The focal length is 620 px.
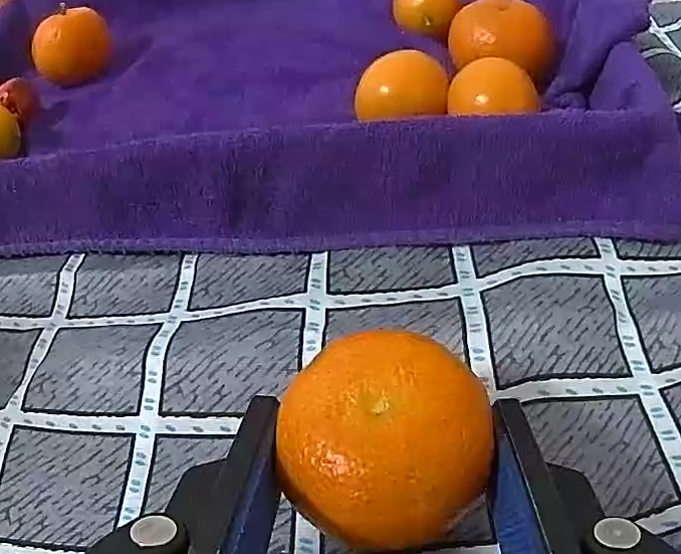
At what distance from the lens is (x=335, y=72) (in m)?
0.25

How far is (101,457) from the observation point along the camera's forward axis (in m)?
0.14

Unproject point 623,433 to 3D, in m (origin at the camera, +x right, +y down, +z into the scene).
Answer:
(0.065, 0.037, 0.129)

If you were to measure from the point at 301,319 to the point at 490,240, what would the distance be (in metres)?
0.06

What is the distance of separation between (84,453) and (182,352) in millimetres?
39

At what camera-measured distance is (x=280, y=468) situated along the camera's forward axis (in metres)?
0.10

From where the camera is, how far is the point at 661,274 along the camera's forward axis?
0.529 feet

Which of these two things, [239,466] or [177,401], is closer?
[239,466]

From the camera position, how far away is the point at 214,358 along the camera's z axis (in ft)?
0.54

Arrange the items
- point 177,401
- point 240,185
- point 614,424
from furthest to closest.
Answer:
1. point 240,185
2. point 177,401
3. point 614,424

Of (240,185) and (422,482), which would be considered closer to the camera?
(422,482)

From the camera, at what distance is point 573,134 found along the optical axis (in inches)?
6.22

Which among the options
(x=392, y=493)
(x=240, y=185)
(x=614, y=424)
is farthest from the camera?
(x=240, y=185)

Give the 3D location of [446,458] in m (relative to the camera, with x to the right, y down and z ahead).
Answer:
(0.017, 0.030, 0.097)

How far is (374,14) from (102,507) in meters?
0.25

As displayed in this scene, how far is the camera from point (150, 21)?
1.075 ft

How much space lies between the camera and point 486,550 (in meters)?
0.12

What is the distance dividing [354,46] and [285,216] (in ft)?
0.40

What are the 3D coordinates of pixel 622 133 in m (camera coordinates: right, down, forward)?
(0.078, -0.040, 0.155)

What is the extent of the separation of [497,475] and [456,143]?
94 millimetres

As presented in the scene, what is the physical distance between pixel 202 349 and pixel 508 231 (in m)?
0.09

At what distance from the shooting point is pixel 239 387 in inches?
6.14

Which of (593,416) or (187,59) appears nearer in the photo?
(593,416)
